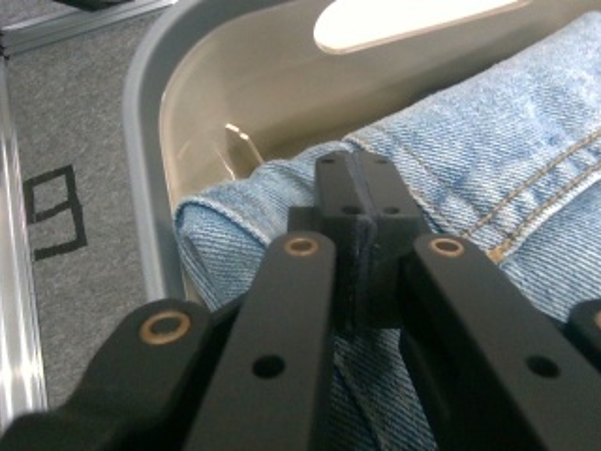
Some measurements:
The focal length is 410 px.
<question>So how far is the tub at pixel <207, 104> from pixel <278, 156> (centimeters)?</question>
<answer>The actual distance between the tub at pixel <207, 104> and pixel <278, 156> is close to 5.5 centimetres.</answer>
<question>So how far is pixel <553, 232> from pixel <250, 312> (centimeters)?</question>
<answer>The actual distance between pixel <553, 232> and pixel <250, 312> is close to 8.7 centimetres.</answer>
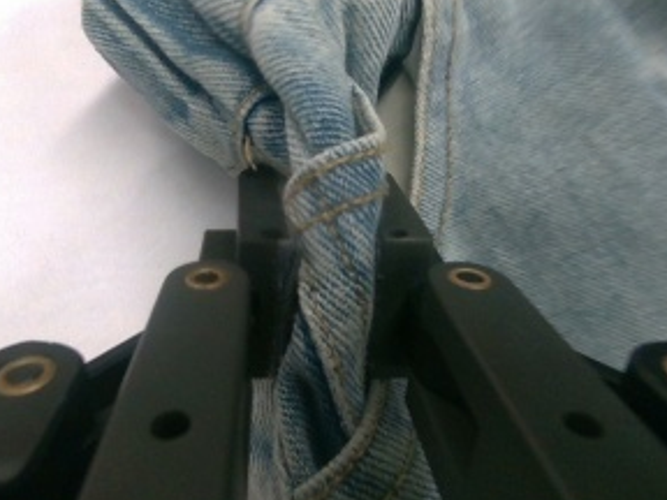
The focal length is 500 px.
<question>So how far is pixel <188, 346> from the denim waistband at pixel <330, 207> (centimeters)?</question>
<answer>The actual distance between pixel <188, 346> and the denim waistband at pixel <330, 207> is close to 3.6 centimetres.</answer>
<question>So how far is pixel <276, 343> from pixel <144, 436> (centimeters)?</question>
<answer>The actual distance between pixel <276, 343> and pixel <144, 436> is close to 4.0 centimetres.</answer>
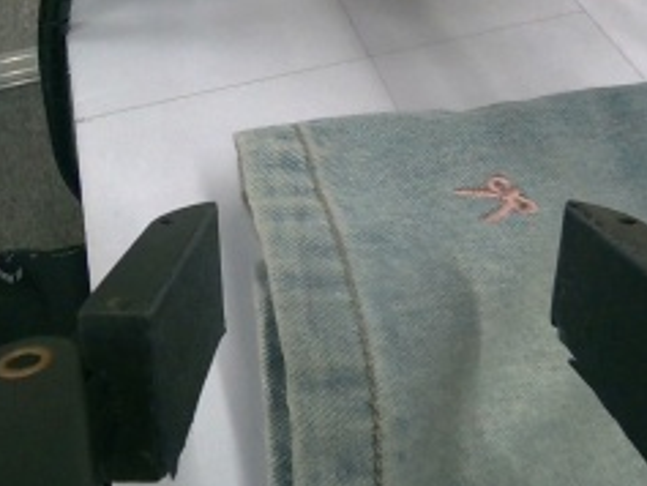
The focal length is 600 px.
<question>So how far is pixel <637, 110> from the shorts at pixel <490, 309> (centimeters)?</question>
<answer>The actual distance between pixel <637, 110> and the shorts at pixel <490, 309> is close to 8.5 centimetres.</answer>
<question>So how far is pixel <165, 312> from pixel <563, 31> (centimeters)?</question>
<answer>The actual distance between pixel <165, 312> and pixel <563, 31> is close to 20.8 centimetres.</answer>
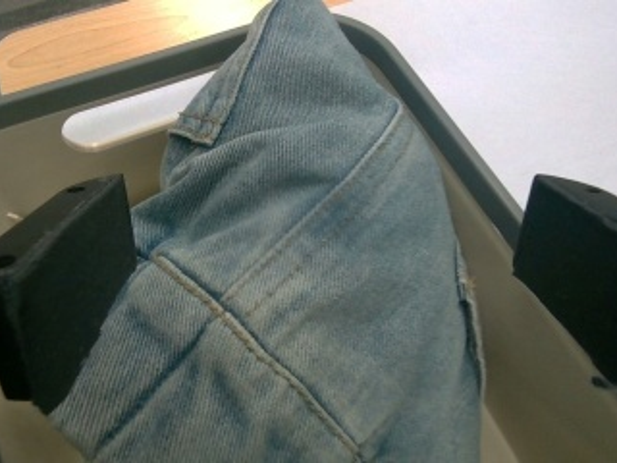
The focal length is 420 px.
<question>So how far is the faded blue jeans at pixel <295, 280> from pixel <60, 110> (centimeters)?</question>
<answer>The actual distance between the faded blue jeans at pixel <295, 280> and pixel <60, 110> is close to 12.7 centimetres.</answer>
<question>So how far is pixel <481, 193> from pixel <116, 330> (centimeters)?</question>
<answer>The actual distance between pixel <481, 193> and pixel <116, 330> is close to 12.4 centimetres.</answer>
